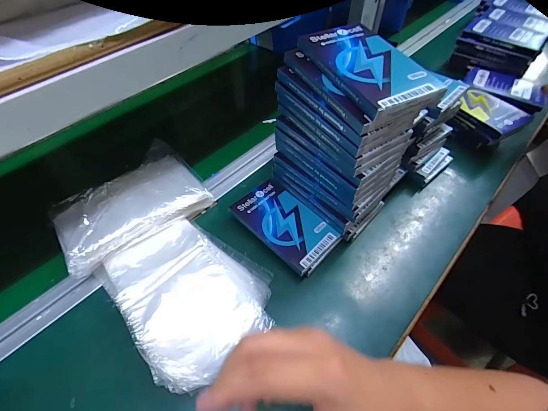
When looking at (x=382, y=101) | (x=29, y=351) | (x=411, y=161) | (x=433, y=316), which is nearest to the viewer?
(x=382, y=101)

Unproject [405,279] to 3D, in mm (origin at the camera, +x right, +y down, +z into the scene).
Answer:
(162, 91, 355)

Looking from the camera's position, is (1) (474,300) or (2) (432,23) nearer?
(1) (474,300)

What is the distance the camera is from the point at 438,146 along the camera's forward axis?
43.8 centimetres

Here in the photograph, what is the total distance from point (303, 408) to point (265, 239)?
0.21 meters

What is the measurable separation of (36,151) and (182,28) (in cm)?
35.3

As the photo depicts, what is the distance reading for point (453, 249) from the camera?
1.252 feet

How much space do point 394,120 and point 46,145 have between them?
532 millimetres

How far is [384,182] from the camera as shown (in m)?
0.34

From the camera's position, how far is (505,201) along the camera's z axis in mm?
620

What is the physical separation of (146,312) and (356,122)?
280mm

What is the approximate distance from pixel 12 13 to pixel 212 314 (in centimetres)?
35.1

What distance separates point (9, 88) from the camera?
0.23 meters

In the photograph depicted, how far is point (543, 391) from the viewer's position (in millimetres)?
250

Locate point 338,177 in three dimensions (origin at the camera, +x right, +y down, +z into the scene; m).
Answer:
(0.070, -0.031, 0.314)

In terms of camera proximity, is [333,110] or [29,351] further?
[29,351]

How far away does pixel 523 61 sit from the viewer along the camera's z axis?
0.56m

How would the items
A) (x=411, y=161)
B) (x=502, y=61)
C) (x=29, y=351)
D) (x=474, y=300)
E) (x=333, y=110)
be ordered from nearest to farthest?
1. (x=333, y=110)
2. (x=29, y=351)
3. (x=411, y=161)
4. (x=502, y=61)
5. (x=474, y=300)

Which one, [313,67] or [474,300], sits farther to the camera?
[474,300]

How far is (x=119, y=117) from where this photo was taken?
558 millimetres

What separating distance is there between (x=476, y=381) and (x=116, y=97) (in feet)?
1.36

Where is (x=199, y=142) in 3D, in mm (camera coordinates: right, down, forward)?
(-209, -178, 812)

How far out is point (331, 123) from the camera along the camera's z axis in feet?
0.92
